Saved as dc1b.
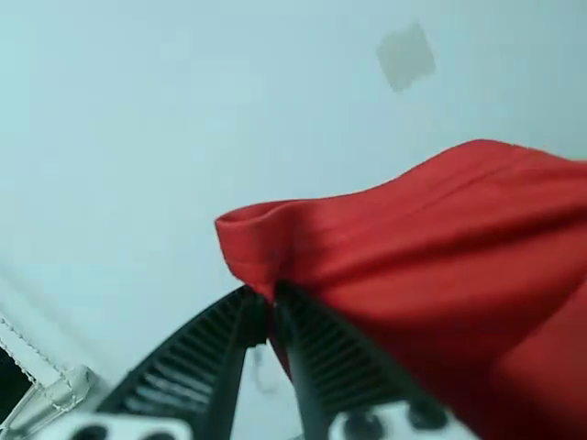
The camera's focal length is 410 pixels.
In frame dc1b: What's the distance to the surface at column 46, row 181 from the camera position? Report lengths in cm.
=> around 51.2 centimetres
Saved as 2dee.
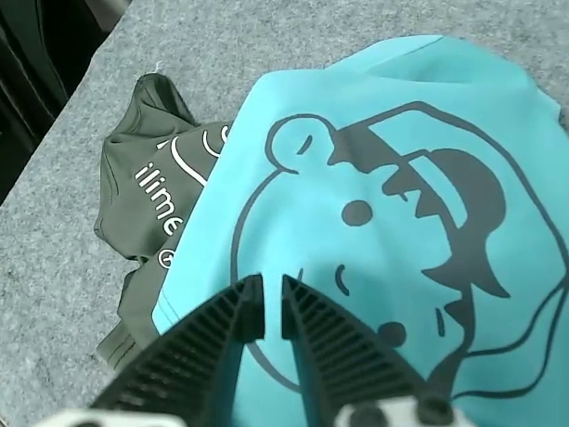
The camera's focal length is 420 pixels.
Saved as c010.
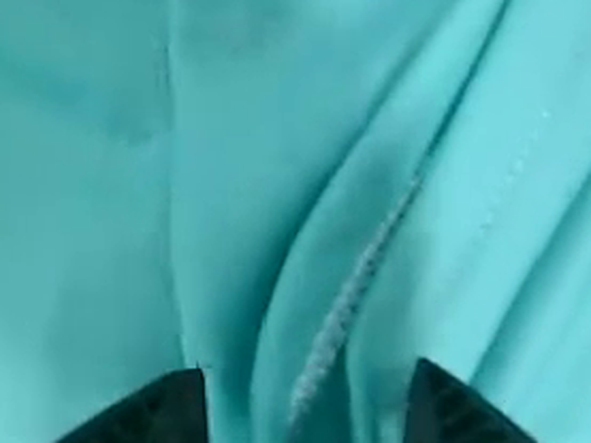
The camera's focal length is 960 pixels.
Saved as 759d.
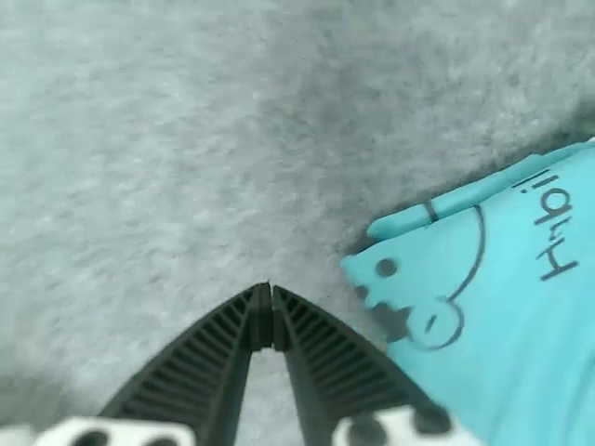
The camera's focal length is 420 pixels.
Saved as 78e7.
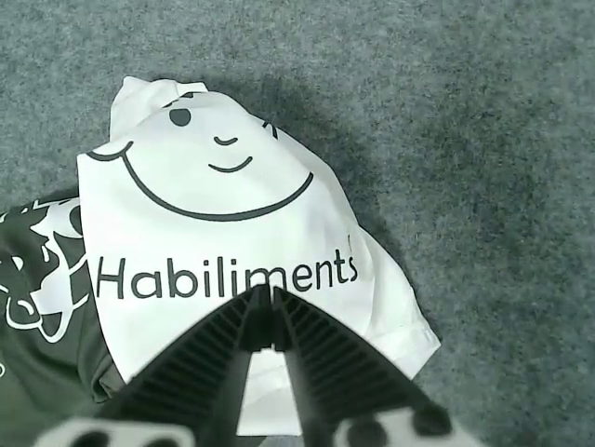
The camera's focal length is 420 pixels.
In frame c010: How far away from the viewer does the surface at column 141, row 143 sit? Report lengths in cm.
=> around 12.4 centimetres
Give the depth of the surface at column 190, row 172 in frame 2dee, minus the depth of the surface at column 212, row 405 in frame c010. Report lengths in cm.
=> 12.8 centimetres
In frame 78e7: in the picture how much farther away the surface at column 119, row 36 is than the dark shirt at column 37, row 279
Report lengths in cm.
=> around 5.7 centimetres
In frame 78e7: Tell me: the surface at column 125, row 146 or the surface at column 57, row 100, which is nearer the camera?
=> the surface at column 125, row 146
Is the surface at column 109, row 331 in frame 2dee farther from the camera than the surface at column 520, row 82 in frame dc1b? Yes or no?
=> no
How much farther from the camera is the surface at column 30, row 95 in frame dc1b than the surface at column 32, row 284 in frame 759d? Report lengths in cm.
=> 23.9 centimetres
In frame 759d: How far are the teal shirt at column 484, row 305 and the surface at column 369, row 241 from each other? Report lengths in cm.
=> around 6.6 centimetres
